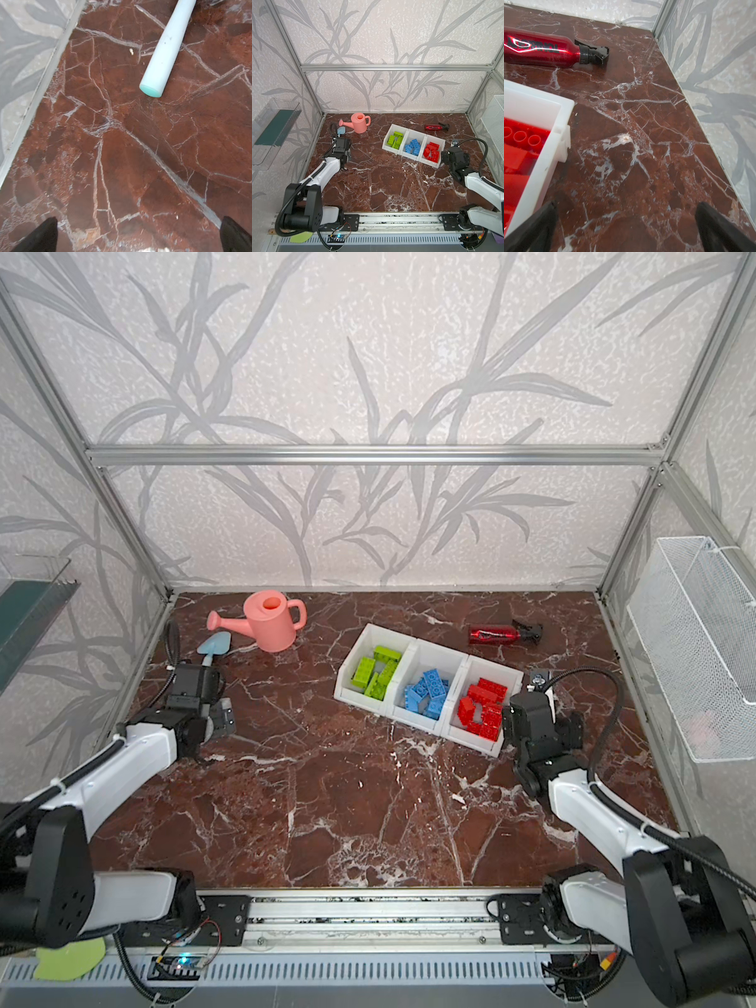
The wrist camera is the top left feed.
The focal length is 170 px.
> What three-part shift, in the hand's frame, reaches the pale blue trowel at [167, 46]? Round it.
3 centimeters right, 8 centimeters up, 13 centimeters forward
